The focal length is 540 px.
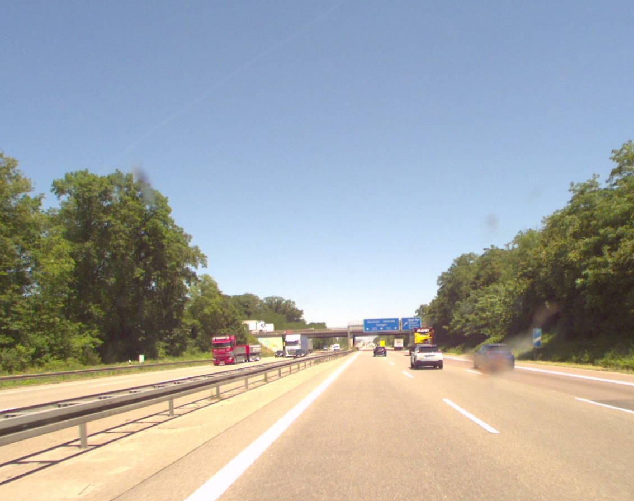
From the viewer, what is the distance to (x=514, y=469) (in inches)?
243

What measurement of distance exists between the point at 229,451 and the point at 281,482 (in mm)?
2217

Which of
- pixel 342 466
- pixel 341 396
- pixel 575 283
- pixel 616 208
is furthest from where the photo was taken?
pixel 575 283

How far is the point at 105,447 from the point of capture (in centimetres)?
870

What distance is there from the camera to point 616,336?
36.9 metres

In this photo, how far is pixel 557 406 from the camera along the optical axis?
491 inches

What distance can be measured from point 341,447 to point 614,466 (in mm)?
3775

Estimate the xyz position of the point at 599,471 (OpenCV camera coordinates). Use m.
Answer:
(3.35, 2.57, 5.87)

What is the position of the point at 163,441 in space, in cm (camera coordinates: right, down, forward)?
(-259, 323, 909)

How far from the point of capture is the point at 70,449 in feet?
28.6

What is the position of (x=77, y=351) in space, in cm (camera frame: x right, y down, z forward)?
(-3051, 1318, 7119)

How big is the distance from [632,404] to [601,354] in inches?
998

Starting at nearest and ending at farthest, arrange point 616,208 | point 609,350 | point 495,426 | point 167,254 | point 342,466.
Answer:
point 342,466 < point 495,426 < point 609,350 < point 616,208 < point 167,254

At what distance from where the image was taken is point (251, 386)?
22.1 m

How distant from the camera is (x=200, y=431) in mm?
10059

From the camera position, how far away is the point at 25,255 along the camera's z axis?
64719 millimetres

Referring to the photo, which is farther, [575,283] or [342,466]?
[575,283]

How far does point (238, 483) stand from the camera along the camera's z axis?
235 inches

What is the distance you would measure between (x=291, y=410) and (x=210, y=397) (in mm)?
5535

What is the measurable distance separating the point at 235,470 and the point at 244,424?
12.7 ft

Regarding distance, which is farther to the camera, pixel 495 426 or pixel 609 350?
pixel 609 350

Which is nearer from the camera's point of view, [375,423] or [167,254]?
[375,423]

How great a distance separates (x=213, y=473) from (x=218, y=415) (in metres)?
6.14
